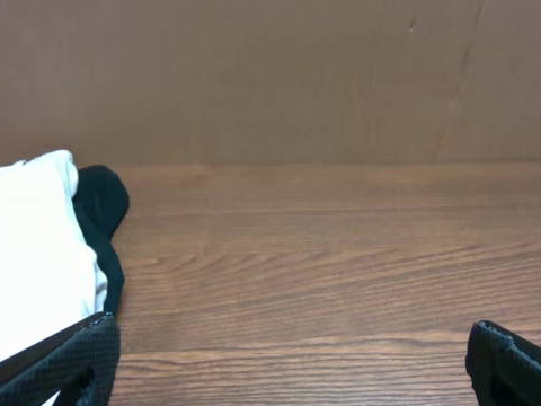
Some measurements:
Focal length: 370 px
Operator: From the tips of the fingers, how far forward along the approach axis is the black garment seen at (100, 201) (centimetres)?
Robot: The black garment seen at (100, 201) lies ahead of the gripper tips, along the gripper axis, by 33.2 cm.
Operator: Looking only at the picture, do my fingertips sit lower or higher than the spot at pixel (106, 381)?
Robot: In the picture, the fingertips appear higher than the spot at pixel (106, 381).
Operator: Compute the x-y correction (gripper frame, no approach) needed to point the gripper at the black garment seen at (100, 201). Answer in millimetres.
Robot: The alignment correction needed for the black garment seen at (100, 201) in the gripper frame is 241 mm to the left and 121 mm down.
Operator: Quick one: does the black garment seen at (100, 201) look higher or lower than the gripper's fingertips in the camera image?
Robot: The black garment seen at (100, 201) is higher in the camera image.
